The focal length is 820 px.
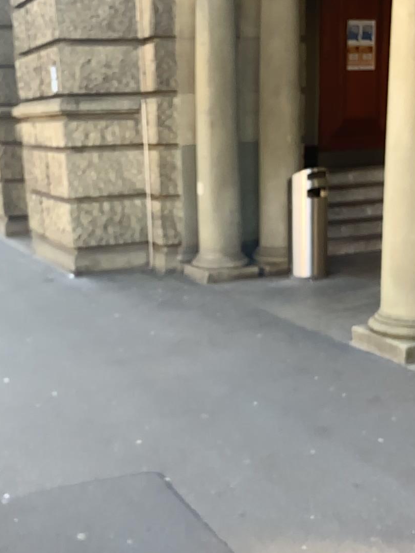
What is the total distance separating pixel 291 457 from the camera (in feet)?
12.8

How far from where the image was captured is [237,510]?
3.39 meters

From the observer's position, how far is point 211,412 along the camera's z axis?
177 inches

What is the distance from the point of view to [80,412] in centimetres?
450
